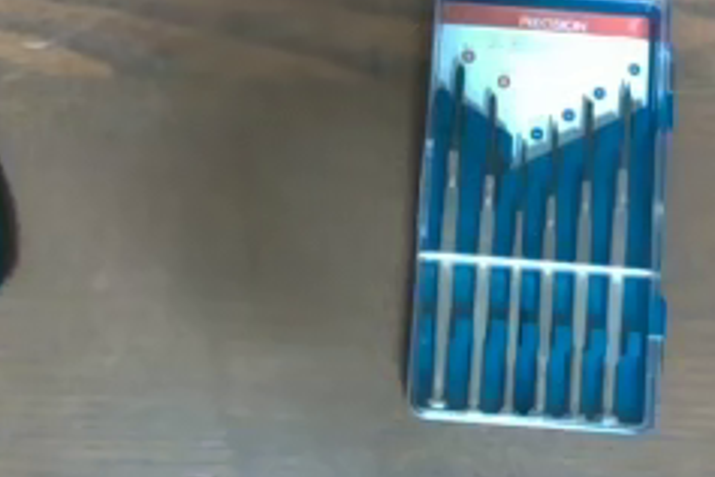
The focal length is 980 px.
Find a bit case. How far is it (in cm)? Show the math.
Location: (538, 203)
Edges: (417, 194), (660, 210)
Size in the image = sqrt((660 - 417)^2 + (210 - 194)^2) = 244 px
Real size ≈ 7.2 cm
Distance from the camera = focal length * real size / size in the image = 980 * 7.2 / 244 = 28.9 cm
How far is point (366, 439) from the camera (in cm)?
28.7
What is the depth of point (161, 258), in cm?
29.1
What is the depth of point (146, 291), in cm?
29.0
